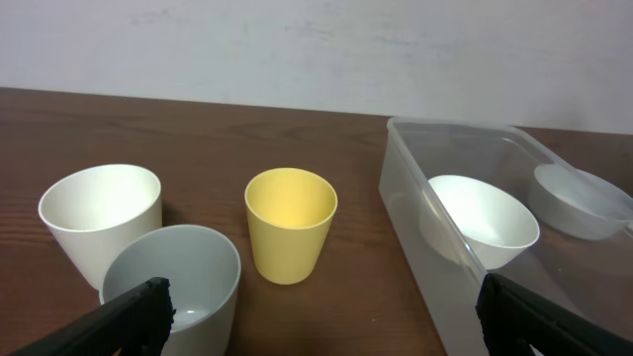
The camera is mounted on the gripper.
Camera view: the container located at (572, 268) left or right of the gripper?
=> right
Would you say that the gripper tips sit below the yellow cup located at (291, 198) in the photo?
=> yes
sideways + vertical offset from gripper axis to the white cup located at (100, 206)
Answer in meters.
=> 0.182 m left, then 0.065 m down
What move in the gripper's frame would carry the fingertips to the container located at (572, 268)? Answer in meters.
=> 0.259 m right, then 0.153 m down, then 0.181 m forward
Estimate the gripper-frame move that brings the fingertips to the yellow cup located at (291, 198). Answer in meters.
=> 0.026 m left, then 0.077 m down, then 0.192 m forward
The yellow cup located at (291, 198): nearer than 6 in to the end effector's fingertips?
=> no
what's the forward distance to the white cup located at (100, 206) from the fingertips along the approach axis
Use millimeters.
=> ~157 mm
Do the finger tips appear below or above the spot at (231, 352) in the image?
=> above
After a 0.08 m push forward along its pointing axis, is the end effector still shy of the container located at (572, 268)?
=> yes
